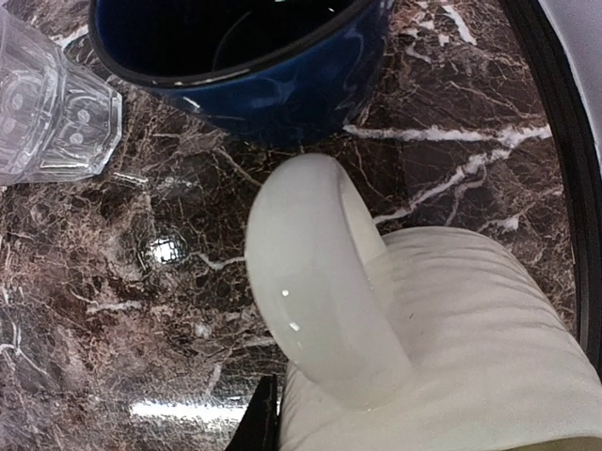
- distance camera pixel (101, 117)
- About 14.2 centimetres.
- Verify: pixel (108, 267) has smaller depth from the camera than pixel (79, 142). Write 1 for yes and 0 for no.
- 0
- Which one's further back, pixel (80, 35) or pixel (434, 40)?
- Pixel (80, 35).
- is pixel (31, 155) nearer to camera compared to pixel (435, 388)
Write 1 for yes and 0 for no.
- 0
- What's the spatial distance between pixel (80, 35) and pixel (79, 142)?
- About 11.2 centimetres.
- Length of the straight line joining pixel (31, 155) and pixel (101, 117)?
- About 4.4 centimetres.
